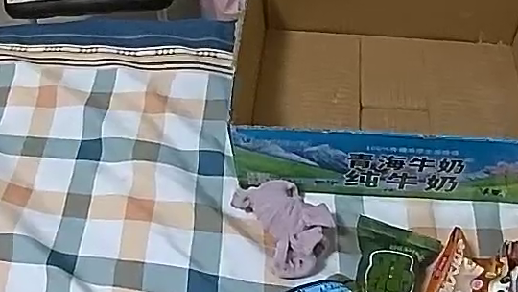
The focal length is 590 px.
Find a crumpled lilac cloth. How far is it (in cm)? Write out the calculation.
Location: (290, 231)
Endpoints: (265, 181), (320, 271)
Size in the image = sqrt((320 - 265)**2 + (271 - 181)**2) = 105 px
Real size ~ 10.4 cm
Depth = focal length * real size / size in the image = 590 * 10.4 / 105 = 58.4 cm
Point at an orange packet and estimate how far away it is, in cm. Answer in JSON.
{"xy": [472, 279], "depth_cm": 55.4}
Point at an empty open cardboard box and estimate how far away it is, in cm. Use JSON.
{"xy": [400, 83], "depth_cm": 66.6}
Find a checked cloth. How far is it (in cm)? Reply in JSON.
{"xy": [45, 284], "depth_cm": 54.8}
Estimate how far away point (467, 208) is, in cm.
59.1
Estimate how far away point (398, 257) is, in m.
0.563
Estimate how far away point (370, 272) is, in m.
0.557
